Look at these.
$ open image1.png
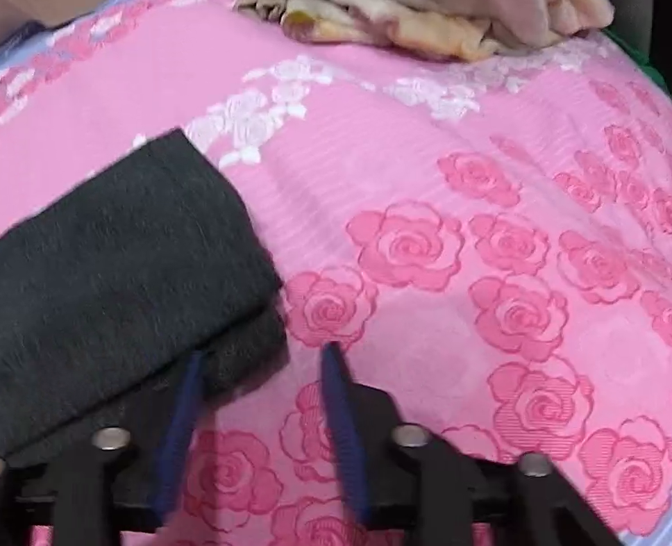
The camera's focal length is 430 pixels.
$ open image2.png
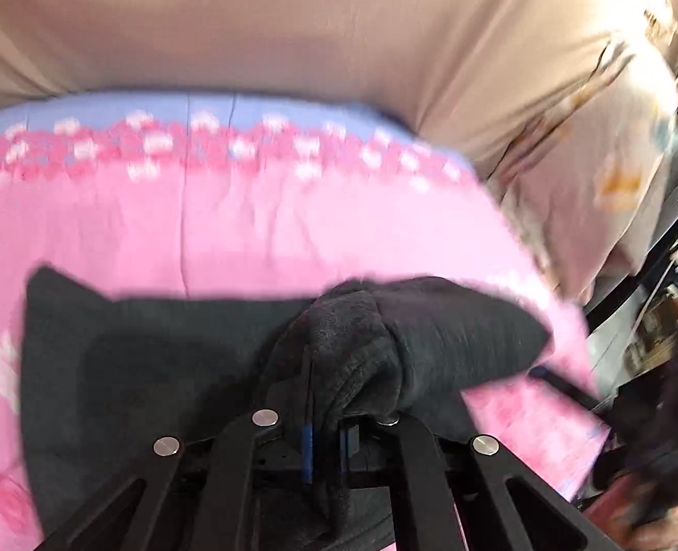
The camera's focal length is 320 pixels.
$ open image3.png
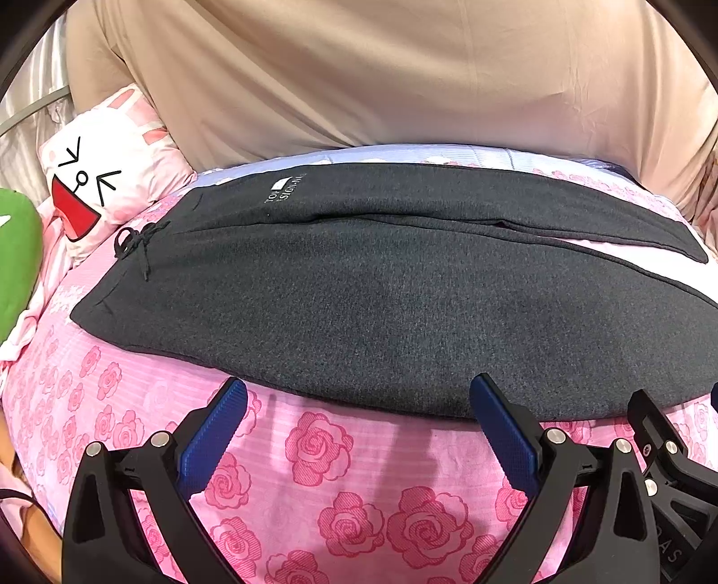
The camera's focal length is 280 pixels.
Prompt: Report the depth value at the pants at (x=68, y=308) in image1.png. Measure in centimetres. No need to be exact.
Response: Roughly 14 centimetres.

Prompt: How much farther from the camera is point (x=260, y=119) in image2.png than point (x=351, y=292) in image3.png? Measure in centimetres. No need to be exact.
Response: 22 centimetres.

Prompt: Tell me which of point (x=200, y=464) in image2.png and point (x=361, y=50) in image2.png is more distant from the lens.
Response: Point (x=361, y=50) in image2.png.

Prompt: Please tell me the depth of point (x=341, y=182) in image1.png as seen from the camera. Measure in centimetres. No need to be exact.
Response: Roughly 17 centimetres.

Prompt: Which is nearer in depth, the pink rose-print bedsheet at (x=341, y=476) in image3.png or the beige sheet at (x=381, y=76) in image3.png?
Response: The pink rose-print bedsheet.

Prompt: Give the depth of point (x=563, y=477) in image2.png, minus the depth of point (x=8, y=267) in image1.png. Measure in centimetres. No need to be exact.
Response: 8 centimetres.

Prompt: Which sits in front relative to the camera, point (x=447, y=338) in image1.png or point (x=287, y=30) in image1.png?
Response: Point (x=447, y=338) in image1.png.

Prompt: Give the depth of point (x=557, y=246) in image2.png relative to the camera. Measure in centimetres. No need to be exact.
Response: Roughly 56 centimetres.

